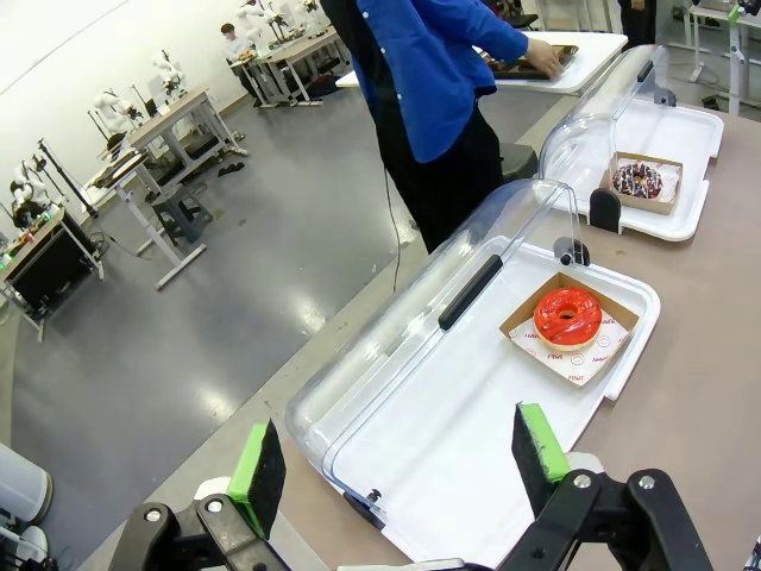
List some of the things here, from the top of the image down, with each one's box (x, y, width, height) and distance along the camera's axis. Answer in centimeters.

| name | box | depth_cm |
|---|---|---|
| white tray with clear lid | [540, 46, 184, 195] | 55.4 |
| black stool | [499, 144, 40, 39] | 169.3 |
| brown cardboard tray | [599, 152, 85, 62] | 59.3 |
| white tray with clear lid | [287, 181, 373, 386] | 53.8 |
| black stool | [152, 186, 61, 60] | 321.8 |
| red frosted donut | [534, 288, 69, 63] | 51.6 |

